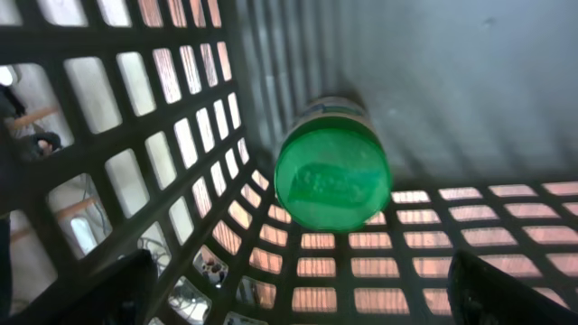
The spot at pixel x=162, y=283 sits 132 mm from the camera.
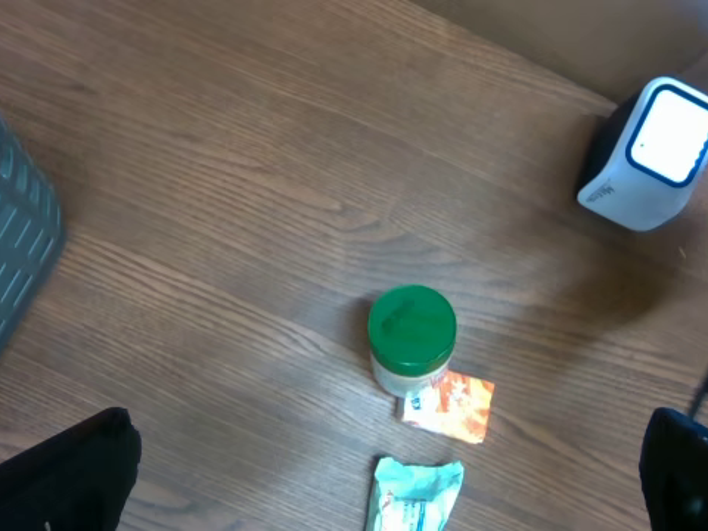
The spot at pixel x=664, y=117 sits 442 mm from the camera.
